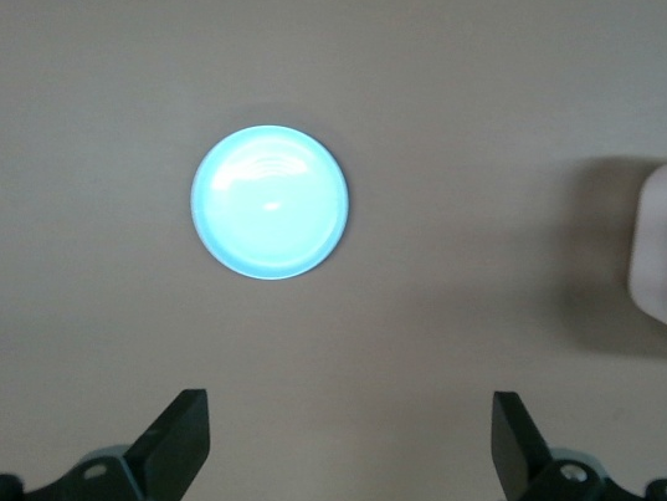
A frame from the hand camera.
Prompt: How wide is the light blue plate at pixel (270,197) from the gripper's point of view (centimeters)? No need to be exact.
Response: The width of the light blue plate at pixel (270,197) is 19 cm.

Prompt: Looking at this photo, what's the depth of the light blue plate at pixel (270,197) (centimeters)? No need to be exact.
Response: The range from the camera to the light blue plate at pixel (270,197) is 59 cm.

